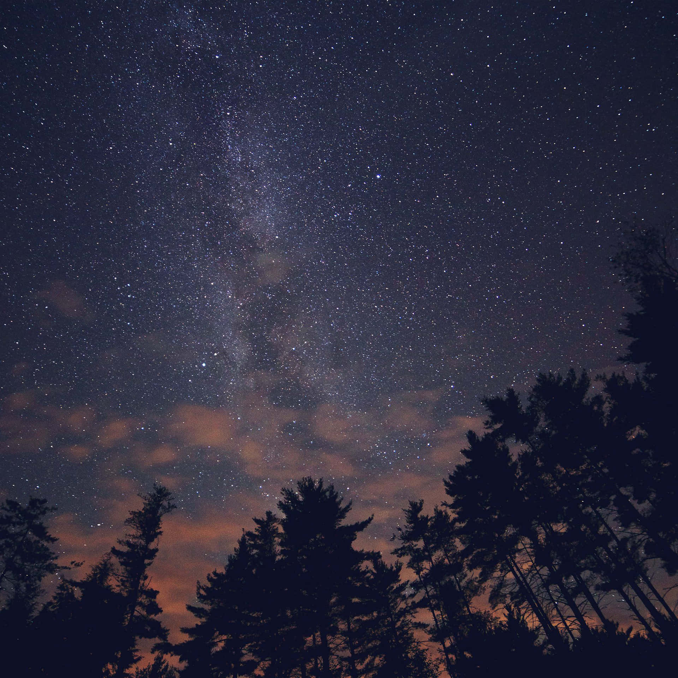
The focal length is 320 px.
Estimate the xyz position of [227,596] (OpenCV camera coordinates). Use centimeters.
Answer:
(-724, 1677, 2095)

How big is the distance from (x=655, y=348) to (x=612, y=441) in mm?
4986

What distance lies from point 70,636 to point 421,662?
19.4 meters

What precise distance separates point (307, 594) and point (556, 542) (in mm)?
12356

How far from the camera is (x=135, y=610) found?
1931 centimetres

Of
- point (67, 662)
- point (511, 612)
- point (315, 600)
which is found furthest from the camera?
point (315, 600)

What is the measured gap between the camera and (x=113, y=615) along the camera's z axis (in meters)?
14.9

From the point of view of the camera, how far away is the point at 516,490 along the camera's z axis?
16.8 m

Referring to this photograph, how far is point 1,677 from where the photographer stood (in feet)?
33.6

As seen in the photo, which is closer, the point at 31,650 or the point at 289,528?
the point at 31,650

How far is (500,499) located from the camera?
1688cm

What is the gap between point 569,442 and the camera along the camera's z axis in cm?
1678

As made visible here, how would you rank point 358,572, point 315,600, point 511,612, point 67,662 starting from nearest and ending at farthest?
point 511,612 < point 67,662 < point 315,600 < point 358,572

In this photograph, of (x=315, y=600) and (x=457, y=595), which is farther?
(x=457, y=595)

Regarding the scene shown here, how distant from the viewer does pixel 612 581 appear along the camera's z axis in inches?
613

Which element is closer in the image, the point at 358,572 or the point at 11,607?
the point at 11,607

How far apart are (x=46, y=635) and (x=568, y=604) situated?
20.8 meters

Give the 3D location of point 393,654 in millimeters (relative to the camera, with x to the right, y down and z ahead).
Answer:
(3233, 18817, 19219)

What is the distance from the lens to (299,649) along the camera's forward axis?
1692 centimetres

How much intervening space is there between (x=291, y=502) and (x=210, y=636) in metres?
11.3

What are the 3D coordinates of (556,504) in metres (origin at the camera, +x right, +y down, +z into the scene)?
(10.92, 8.29, 16.19)

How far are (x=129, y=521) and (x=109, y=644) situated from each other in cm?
940

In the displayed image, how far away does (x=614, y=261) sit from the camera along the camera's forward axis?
16.6 metres
